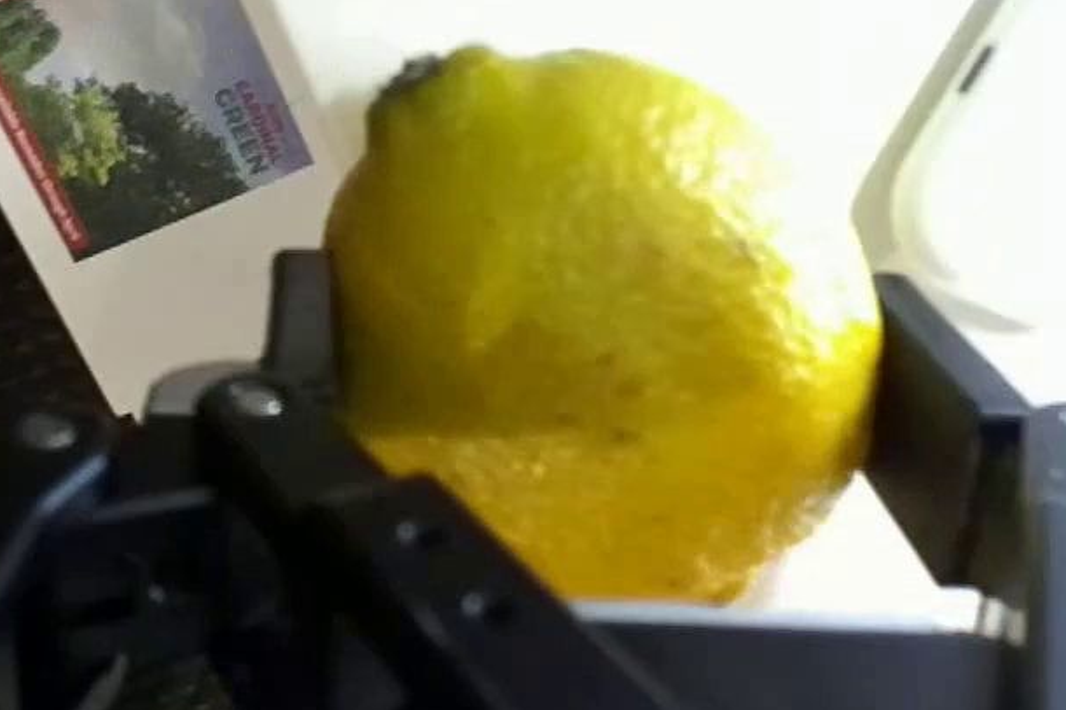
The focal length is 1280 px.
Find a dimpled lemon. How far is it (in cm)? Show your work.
Location: (609, 263)
Edge pixels: (365, 146), (841, 490)
Apparent size = sqrt((841 - 365)**2 + (490 - 146)**2) = 587 px
Physical size ~ 6.7 cm
Distance = focal length * physical size / apparent size = 1280 * 6.7 / 587 = 14.6 cm
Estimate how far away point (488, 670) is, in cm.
8.0
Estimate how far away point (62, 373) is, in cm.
110.6
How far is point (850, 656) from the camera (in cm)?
9.3
